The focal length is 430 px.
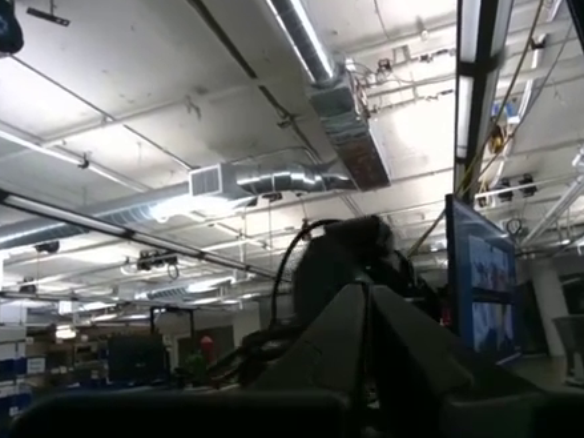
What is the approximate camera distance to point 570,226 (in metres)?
4.50

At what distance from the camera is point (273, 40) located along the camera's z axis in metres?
2.63

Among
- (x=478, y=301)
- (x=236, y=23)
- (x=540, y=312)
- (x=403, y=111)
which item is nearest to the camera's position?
(x=478, y=301)

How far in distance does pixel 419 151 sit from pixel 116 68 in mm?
2394

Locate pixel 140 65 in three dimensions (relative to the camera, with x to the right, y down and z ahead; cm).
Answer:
(-93.6, -95.1, 276.3)

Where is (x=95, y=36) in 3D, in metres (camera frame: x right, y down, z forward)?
(-1.104, -1.028, 2.523)

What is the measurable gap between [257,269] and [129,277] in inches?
59.82

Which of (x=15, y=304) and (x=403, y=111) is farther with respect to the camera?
(x=15, y=304)

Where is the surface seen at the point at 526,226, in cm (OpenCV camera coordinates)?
(255.0, 8.5, 447.5)

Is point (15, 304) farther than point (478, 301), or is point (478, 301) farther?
point (15, 304)

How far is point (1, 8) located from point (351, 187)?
2580 mm

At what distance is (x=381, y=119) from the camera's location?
320.3 cm

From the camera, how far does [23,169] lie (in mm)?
3711

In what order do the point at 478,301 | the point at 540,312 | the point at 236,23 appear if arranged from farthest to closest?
the point at 540,312
the point at 236,23
the point at 478,301

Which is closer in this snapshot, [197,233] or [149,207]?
[149,207]

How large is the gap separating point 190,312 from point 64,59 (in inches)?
123.68

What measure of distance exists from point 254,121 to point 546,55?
205.9 centimetres

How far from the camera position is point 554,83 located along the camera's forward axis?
2754 millimetres

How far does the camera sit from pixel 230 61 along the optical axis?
2788 millimetres

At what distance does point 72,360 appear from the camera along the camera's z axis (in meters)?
4.93

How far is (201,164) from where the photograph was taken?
3.94 metres

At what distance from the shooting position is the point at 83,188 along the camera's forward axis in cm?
410.9

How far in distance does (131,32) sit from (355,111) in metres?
1.39
